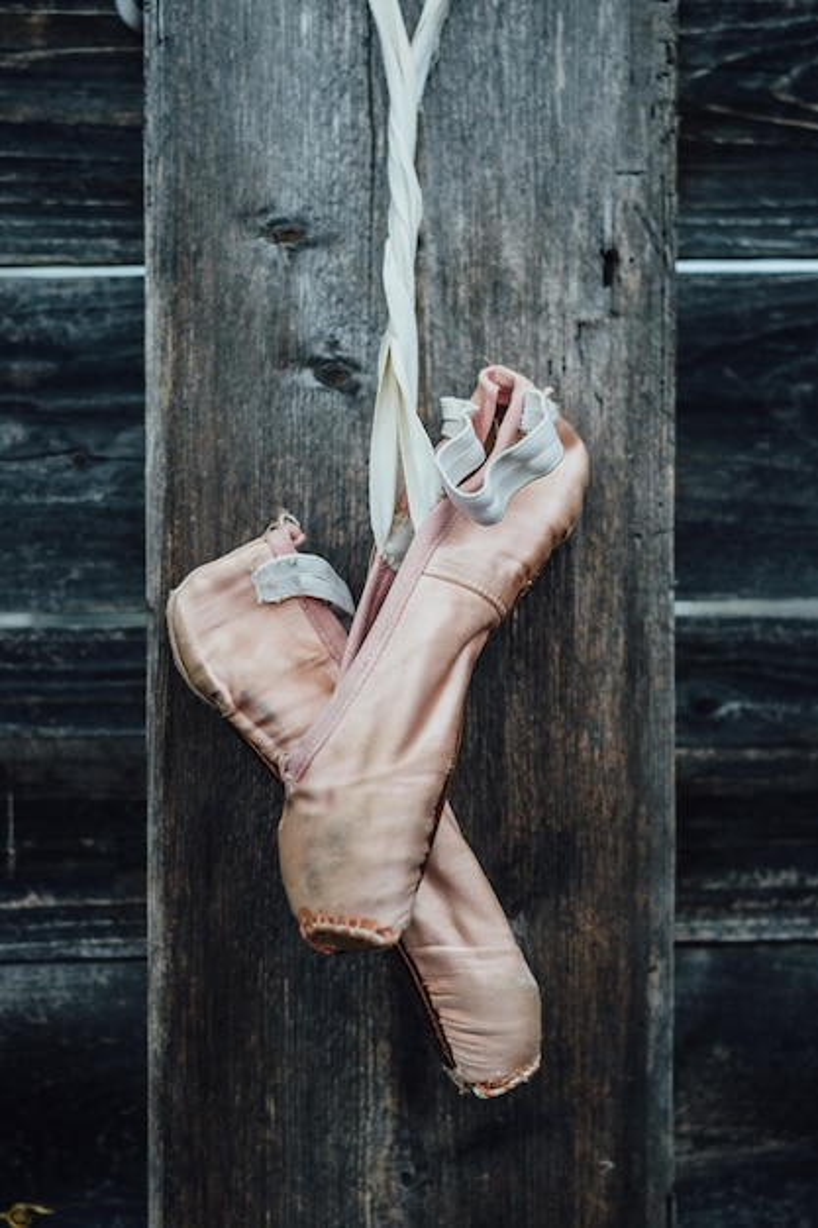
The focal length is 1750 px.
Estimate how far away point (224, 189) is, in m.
0.69
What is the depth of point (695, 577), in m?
0.78
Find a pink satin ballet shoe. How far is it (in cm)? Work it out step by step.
Pixel: (273, 711)
Edges: (222, 558), (528, 1075)
Apparent size = √((528 - 222)² + (1075 - 558)²) = 601 px
Real size ≈ 22.6 cm
Depth = focal length · real size / apparent size = 1750 · 22.6 / 601 = 65.8 cm
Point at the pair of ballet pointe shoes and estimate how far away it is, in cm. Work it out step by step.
Pixel: (397, 715)
Edges: (450, 403), (450, 1074)
Apparent size = 1074 - 403 = 671 px
Real size ≈ 24.9 cm
Depth = focal length · real size / apparent size = 1750 · 24.9 / 671 = 64.9 cm
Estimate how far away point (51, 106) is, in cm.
75.3
